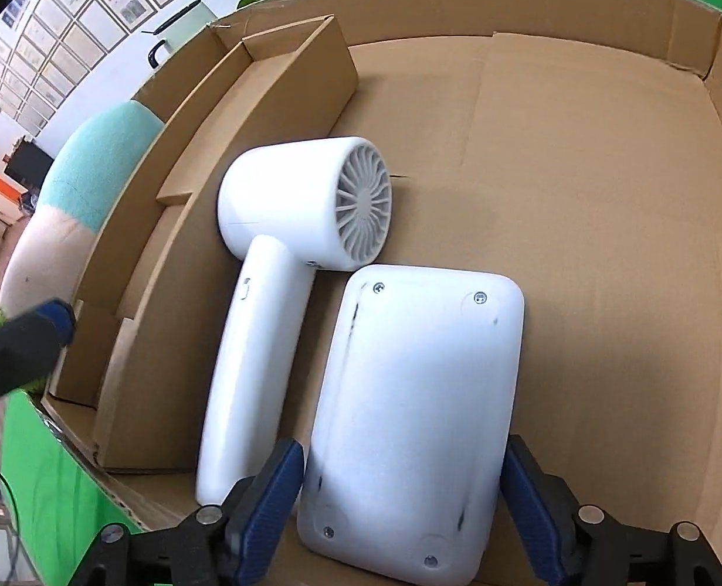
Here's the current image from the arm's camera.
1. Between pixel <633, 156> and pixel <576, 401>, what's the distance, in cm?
14.1 centimeters
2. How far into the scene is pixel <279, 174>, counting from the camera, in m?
0.145 meters
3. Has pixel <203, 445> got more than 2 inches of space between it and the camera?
Yep
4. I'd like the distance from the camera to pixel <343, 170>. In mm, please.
142 millimeters
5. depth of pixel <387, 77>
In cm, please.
24.1 centimeters
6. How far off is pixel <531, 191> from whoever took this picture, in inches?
6.3 inches
